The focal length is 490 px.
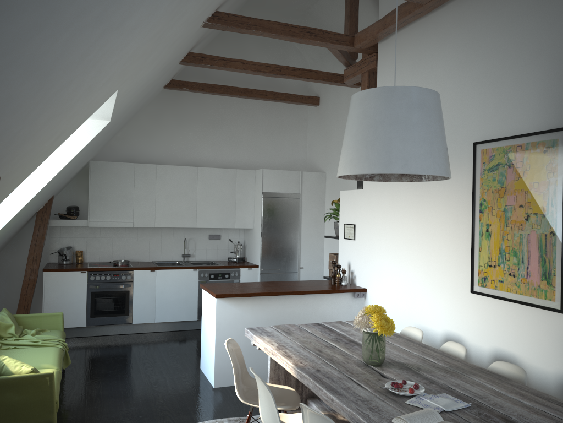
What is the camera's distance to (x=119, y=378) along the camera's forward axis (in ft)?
16.2

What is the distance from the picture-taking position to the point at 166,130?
24.7ft

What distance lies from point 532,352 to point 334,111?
4.95m

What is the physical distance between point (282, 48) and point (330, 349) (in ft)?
20.1

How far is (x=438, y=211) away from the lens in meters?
4.25

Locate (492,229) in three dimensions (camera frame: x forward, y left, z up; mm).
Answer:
(3639, -1574, -137)

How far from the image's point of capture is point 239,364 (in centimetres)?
356

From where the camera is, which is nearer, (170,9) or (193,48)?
(170,9)

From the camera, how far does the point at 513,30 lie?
3532mm

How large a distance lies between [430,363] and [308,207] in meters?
4.64

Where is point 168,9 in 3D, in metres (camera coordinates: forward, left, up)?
(2.70, 0.63, 1.12)

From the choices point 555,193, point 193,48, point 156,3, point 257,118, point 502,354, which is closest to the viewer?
point 156,3

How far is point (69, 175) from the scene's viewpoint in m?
5.93

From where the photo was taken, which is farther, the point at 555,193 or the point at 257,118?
the point at 257,118

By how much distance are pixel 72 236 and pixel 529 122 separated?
607 cm

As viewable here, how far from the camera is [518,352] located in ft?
11.2

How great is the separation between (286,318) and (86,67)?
3443 mm

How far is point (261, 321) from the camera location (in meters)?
4.91

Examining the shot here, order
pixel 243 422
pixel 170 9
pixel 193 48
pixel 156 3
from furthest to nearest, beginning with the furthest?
1. pixel 193 48
2. pixel 243 422
3. pixel 170 9
4. pixel 156 3

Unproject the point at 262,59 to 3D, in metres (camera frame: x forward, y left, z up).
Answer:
(8.09, 0.31, 2.51)

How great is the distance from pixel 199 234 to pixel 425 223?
13.9ft

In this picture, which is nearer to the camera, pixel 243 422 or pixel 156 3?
pixel 156 3

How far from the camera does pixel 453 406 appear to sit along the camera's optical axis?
2386 mm
